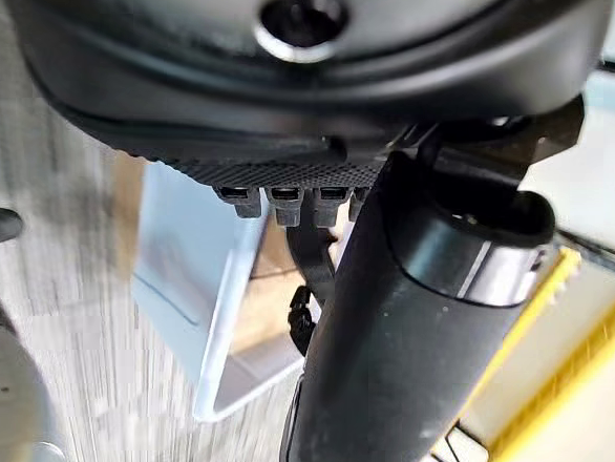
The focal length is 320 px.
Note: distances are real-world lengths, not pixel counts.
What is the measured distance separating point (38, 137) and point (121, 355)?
2.093 ft

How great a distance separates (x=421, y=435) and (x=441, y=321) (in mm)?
34

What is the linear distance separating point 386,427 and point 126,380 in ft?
3.810

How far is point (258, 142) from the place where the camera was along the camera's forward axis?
0.211 feet

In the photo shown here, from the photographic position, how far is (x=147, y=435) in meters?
1.188

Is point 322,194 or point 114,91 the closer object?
point 114,91

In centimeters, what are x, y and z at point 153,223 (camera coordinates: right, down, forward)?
(-28.5, -1.2, 59.1)

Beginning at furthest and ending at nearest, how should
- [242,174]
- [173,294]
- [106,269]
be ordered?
[106,269] → [173,294] → [242,174]

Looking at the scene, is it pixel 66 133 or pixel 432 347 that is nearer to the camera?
pixel 432 347

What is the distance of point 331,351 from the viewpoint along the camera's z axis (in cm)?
7.9

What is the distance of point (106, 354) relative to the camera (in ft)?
2.891

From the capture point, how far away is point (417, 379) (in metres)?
0.070

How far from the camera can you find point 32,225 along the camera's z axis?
625 mm

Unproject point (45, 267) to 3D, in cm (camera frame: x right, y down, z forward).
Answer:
(-55.2, 7.8, 67.2)

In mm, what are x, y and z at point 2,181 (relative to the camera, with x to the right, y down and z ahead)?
(-536, -87, 566)

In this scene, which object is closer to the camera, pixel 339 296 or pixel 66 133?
pixel 339 296

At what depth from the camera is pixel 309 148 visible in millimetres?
66

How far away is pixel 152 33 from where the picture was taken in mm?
47

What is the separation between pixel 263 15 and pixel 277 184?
52 millimetres

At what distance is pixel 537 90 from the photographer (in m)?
0.051

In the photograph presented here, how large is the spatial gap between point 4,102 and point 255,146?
2.284 ft

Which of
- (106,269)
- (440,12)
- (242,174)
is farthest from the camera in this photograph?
(106,269)

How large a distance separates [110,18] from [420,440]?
0.104 m
